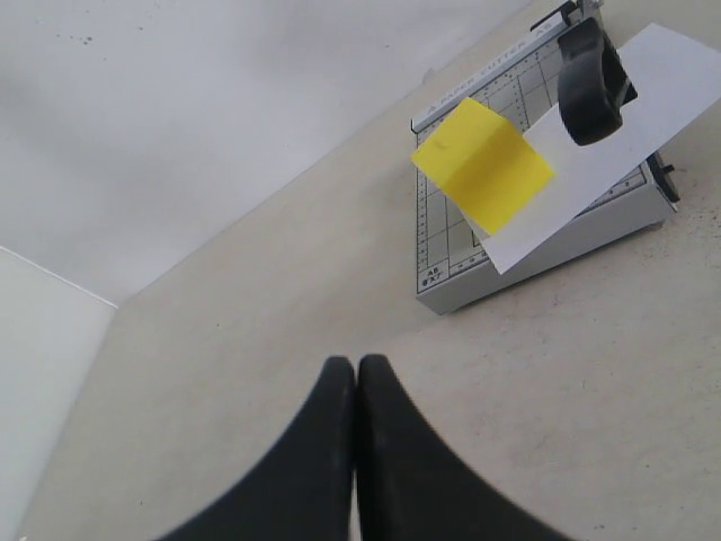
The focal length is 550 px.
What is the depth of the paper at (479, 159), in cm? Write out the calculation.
Actual size ≈ 8.2 cm
Opposite edges: (442, 123), (524, 204)
Size in pixels = √((524 - 442)² + (204 - 123)²) = 115 px
Depth = focal length × actual size / size in pixels = 550 × 8.2 / 115 = 39.2 cm
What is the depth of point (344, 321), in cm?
54.3
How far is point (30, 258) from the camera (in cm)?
101.0
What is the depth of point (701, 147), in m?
0.357
